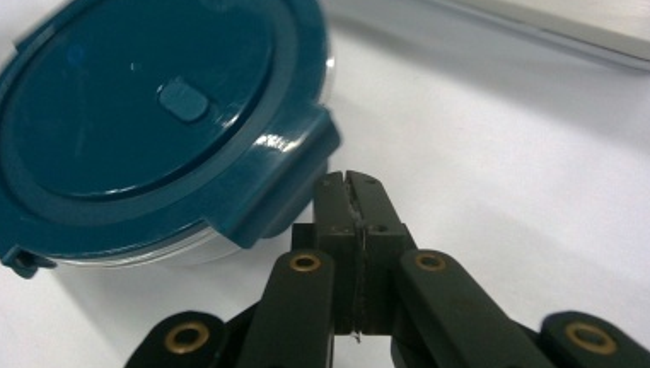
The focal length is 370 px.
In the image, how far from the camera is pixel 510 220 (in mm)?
159

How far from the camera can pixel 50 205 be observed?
0.393ft

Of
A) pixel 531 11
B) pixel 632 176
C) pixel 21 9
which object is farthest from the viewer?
pixel 21 9

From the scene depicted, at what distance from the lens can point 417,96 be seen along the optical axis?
195 mm

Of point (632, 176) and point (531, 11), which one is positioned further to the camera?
point (531, 11)

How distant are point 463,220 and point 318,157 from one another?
0.091 m

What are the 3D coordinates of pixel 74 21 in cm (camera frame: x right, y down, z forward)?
(-11.1, -7.2, 15.9)

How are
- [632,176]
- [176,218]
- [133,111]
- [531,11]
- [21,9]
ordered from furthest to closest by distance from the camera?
[21,9]
[531,11]
[632,176]
[133,111]
[176,218]

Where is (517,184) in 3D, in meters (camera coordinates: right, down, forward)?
(0.084, 0.000, 0.165)

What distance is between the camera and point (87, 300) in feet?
0.585

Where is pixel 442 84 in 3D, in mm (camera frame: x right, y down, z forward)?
(61, -52, 195)

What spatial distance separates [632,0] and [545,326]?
0.198m

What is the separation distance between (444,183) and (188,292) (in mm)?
130

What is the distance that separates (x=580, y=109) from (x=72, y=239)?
21.3 cm

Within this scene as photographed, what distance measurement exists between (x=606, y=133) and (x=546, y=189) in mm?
39

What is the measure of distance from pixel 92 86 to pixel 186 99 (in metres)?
0.045

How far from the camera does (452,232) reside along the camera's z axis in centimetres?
16.1

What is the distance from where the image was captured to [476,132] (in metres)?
0.180

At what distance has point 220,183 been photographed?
110mm

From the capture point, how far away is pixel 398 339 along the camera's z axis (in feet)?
0.254

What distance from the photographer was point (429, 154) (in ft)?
0.589

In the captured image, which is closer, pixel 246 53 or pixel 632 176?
pixel 246 53
